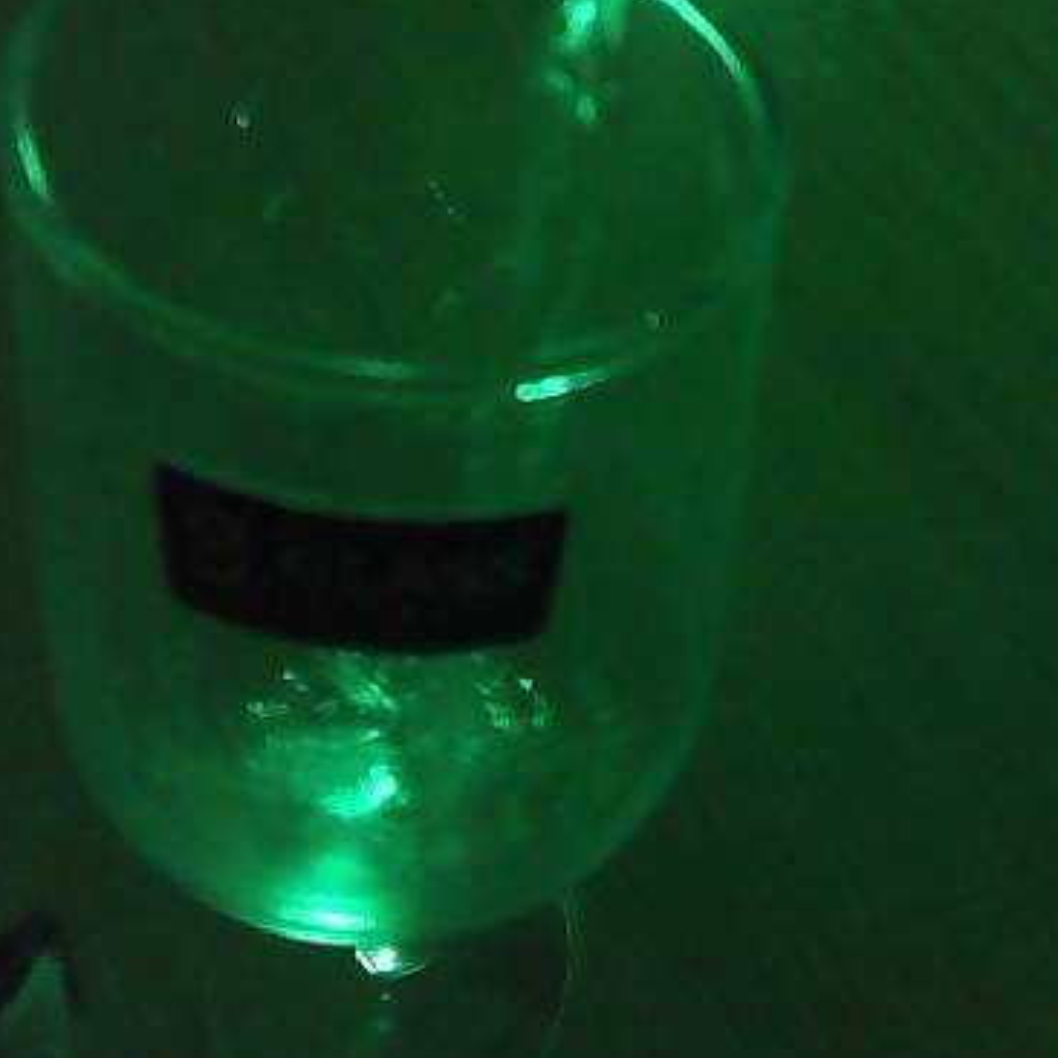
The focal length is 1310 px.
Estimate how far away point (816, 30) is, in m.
0.485
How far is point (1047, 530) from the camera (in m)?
0.365
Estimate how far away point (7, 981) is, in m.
0.088
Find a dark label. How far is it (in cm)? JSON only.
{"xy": [354, 559], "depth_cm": 9.1}
